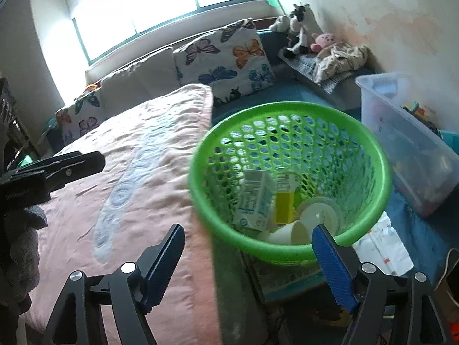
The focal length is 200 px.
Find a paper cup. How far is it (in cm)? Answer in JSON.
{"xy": [294, 233], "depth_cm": 29.6}
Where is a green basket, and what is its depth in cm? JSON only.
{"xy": [341, 161], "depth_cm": 32.8}
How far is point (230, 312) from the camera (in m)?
0.171
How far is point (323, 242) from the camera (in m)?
0.096
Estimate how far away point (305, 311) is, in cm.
34.3
